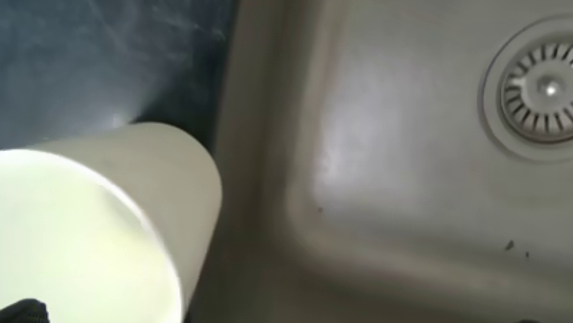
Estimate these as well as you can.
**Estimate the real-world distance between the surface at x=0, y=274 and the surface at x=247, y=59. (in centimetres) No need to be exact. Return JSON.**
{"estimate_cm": 12}

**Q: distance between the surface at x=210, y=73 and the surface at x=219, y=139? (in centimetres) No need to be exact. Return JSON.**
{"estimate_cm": 3}

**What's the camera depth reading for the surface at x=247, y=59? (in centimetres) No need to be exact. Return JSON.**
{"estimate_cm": 20}

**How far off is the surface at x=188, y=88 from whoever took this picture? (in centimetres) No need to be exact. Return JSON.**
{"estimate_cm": 19}

